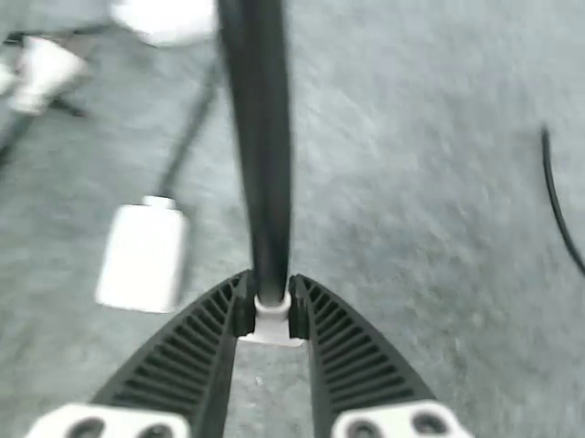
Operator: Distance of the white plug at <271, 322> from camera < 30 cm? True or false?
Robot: True
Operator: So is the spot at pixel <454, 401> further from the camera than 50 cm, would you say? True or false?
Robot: False
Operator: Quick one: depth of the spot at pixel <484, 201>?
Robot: About 23.2 cm
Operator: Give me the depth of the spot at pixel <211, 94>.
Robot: About 24.0 cm
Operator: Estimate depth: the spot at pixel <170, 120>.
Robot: About 23.6 cm
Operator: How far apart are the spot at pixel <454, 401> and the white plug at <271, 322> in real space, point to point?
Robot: About 14.0 cm
